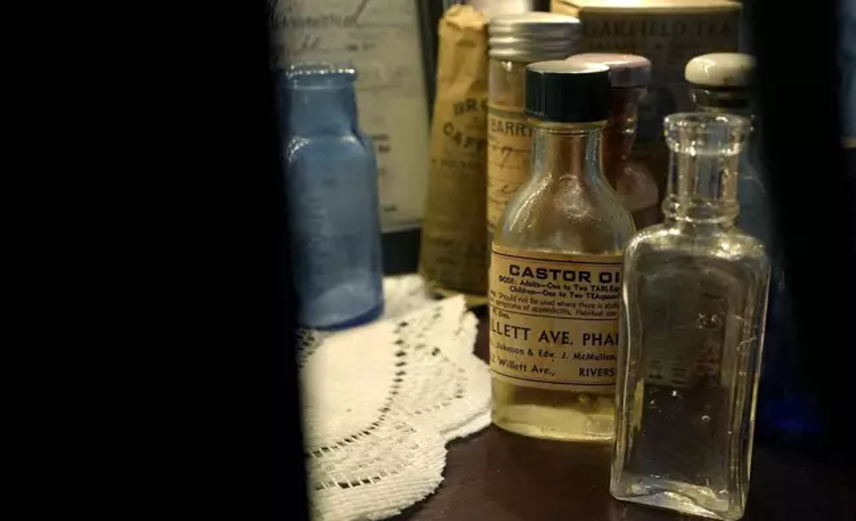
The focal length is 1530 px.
A straight line from the white bottle cap at (721, 69) to the bottle cap at (533, 36) would be 89 mm long.
Seen from the camera, the bottle cap at (533, 36) lies at a depth of 607 mm.
The Euclidean distance from the spot at (360, 360) to the spot at (794, 47) measures 221 mm.
